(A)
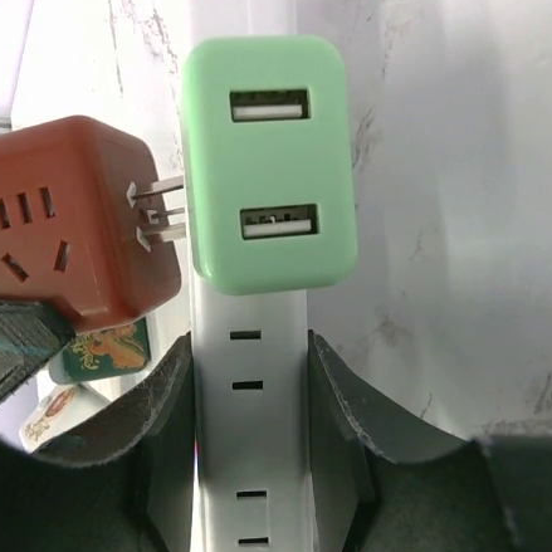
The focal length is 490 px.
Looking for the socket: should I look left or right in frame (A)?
Left
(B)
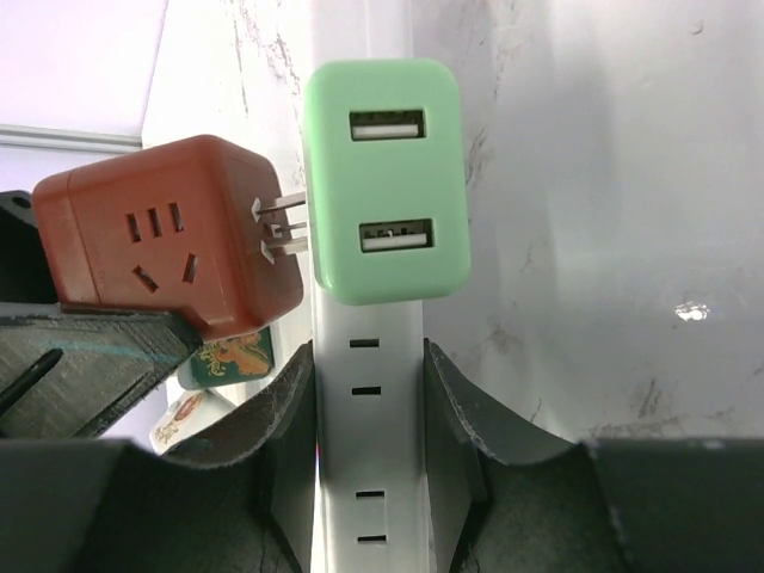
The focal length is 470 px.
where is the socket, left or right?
Left
